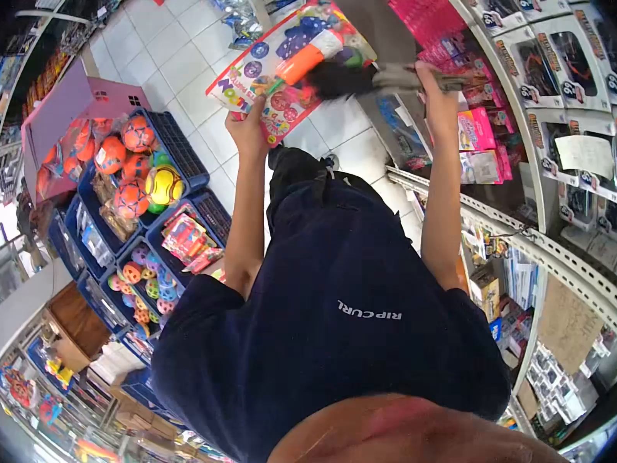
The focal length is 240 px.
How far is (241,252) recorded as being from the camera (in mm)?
401

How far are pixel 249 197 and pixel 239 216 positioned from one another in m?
0.038

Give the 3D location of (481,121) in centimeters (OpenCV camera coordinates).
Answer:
(43.5, -27.7, 43.1)

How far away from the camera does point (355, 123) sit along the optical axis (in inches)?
49.35

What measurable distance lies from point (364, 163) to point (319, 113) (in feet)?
1.303

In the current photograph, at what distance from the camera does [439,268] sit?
336mm

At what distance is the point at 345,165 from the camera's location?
1.320 m

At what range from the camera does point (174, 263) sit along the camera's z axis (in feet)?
4.267

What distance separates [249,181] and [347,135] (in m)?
1.031

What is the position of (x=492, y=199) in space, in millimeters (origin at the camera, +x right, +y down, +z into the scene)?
(709, -123, 706)

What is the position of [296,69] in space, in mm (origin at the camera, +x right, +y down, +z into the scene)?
(-21, -276, 335)

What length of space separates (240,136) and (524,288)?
1.167 metres

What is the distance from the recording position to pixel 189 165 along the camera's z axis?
1.164 meters

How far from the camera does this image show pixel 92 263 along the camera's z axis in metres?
1.265

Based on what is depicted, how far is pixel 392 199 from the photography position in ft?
4.424

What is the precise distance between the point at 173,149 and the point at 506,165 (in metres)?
1.435

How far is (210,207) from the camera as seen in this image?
4.192 feet
